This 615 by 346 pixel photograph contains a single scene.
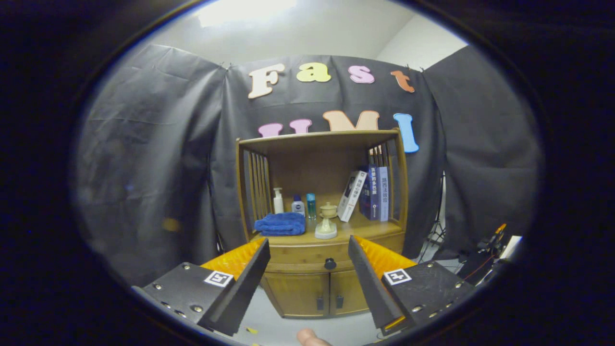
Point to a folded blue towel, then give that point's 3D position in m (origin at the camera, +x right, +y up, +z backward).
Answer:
(280, 224), at (-0.104, -0.179, -0.522)

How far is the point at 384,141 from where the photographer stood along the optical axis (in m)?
0.57

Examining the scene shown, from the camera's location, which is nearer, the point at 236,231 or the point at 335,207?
the point at 335,207

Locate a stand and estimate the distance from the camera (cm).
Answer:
(326, 222), 50.8 cm

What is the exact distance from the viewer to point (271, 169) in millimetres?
824

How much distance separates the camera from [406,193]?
1.481 ft

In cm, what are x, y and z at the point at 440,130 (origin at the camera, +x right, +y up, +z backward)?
(101.1, 43.7, -84.9)

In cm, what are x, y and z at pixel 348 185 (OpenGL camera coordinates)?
(18.4, -3.5, -75.4)

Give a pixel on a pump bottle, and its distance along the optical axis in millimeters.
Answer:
(278, 201), 739 millimeters

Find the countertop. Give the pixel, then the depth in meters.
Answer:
[370,229], 0.513 meters

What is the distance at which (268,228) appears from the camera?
512mm

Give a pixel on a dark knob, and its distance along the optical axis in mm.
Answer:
[330, 263], 434 mm

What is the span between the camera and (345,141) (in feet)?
1.86

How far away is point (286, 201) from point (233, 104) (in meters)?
0.80

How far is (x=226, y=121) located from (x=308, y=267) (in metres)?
1.00

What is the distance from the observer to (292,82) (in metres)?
0.85

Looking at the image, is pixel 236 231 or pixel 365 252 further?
pixel 236 231

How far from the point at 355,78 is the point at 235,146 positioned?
3.162ft

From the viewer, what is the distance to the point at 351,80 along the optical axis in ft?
2.80

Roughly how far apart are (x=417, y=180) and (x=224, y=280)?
3.509ft

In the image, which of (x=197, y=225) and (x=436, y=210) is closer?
(x=197, y=225)

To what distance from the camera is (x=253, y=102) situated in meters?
0.86
